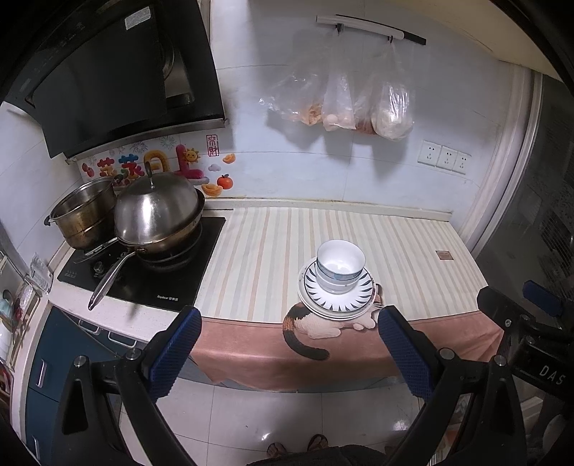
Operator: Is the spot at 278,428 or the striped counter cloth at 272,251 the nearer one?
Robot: The striped counter cloth at 272,251.
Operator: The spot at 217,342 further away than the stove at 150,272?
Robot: No.
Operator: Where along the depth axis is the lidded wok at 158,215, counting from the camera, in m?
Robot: 0.480 meters.
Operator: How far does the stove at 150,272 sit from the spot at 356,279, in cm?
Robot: 58.2 centimeters.
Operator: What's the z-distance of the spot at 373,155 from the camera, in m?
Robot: 0.671 meters.
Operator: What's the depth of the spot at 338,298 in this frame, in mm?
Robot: 516 millimeters.
